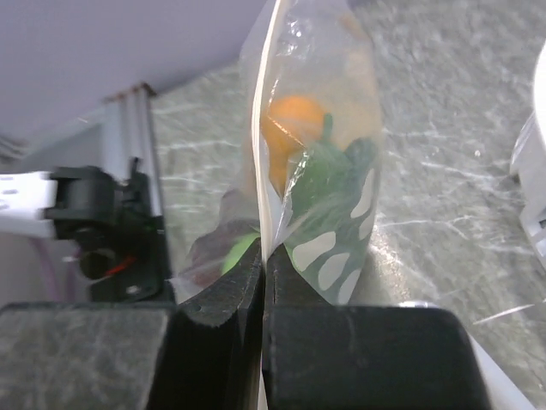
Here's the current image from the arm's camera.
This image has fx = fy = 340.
**Could you estimate how far the point at (x=59, y=345) is from the camera?**
32 mm

**Given the point at (x=207, y=35) and the point at (x=511, y=321), return the one farther from the camera.**
the point at (x=207, y=35)

**Let me check the distance from the point at (x=511, y=321) to the point at (x=503, y=104).**
269 mm

**What's the depth to the point at (x=51, y=184)?**
369 mm

